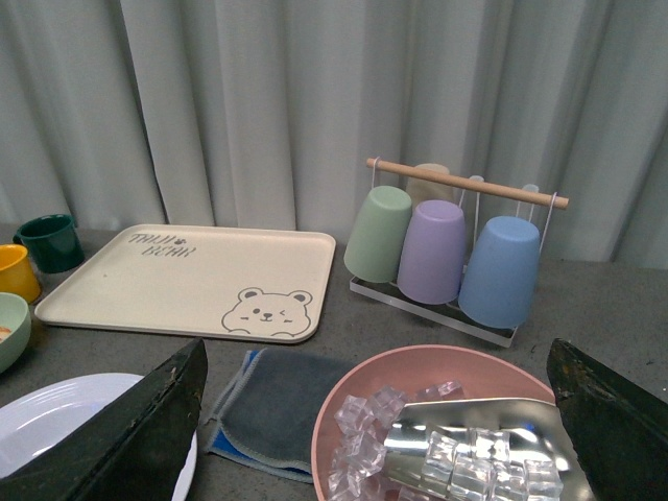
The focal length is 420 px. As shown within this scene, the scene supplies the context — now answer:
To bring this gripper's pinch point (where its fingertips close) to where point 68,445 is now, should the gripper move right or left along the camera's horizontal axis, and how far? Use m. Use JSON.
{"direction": "left", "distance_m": 0.050}

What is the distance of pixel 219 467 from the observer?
1.200 ft

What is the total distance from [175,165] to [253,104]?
0.559 feet

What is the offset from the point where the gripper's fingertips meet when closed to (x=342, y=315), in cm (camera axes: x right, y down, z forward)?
(0.3, 5.7, 45.5)

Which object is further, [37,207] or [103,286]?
[37,207]

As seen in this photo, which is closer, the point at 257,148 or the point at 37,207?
the point at 257,148

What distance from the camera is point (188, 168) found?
674 mm

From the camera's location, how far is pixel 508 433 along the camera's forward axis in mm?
292

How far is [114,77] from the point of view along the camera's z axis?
1.982ft

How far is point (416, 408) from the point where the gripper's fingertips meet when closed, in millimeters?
241

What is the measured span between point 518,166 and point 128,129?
0.609 metres

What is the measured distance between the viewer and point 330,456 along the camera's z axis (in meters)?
0.301

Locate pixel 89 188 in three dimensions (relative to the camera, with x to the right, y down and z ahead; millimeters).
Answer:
(-444, -122, 746)

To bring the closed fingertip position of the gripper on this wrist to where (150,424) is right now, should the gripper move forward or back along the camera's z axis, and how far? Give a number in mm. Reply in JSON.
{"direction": "back", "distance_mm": 26}

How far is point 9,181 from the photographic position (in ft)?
2.366

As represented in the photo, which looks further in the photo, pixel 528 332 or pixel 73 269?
pixel 73 269

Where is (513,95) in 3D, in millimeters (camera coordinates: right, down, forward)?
(262, -236, 607)

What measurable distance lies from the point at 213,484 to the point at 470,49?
1.898 ft

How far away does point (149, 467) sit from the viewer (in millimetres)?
75

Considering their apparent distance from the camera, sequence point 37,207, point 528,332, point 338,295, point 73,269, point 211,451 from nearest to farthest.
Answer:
point 211,451 → point 528,332 → point 338,295 → point 73,269 → point 37,207

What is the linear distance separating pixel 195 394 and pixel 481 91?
60.0cm

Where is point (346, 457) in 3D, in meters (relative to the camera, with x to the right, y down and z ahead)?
(0.008, 0.146, 0.300)

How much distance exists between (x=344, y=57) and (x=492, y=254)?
0.334 meters

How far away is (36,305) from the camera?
0.581 metres

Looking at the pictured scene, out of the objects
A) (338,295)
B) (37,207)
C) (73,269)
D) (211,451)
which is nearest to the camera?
(211,451)

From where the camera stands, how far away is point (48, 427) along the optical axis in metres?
0.395

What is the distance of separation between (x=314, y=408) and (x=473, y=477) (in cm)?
17.1
